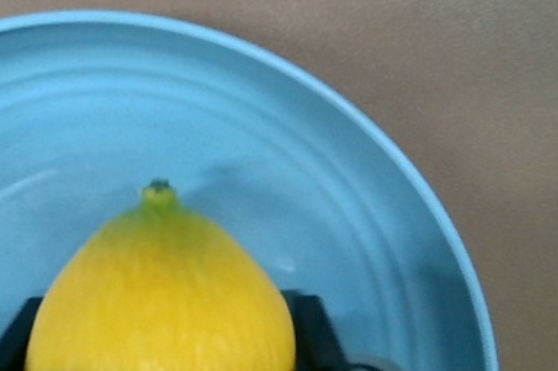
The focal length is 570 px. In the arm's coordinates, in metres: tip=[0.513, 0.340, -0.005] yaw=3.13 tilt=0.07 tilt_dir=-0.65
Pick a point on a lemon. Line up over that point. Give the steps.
Lemon: at (160, 351)
Going straight down, the gripper lands at: (174, 314)
Offset right in the picture ~ 0.005 m (as if seen from straight overhead; perspective puts the point's pixel left of the landing spot)
Offset up in the picture ~ 0.021 m (as if seen from straight overhead; perspective puts the point's pixel below the landing spot)
Picture right, in the arm's axes = (cos(yaw), sin(yaw)) = (cos(3.13), sin(3.13)) = (-1.000, 0.012)
Picture up, in the arm's axes = (-sin(yaw), cos(yaw)) = (-0.012, -1.000)
Move = offset right * picture right + offset up * picture up = 0.005 * (-1.000, 0.012) + 0.021 * (-0.012, -1.000) = (-0.005, -0.021) m
Target = tip + move = (0.513, 0.340) + (-0.005, -0.021) = (0.508, 0.319) m
Length of the move = sqrt((-0.005)**2 + (-0.021)**2) = 0.022 m
Lined up already (within 0.02 m)? 0.022 >= 0.02, so no
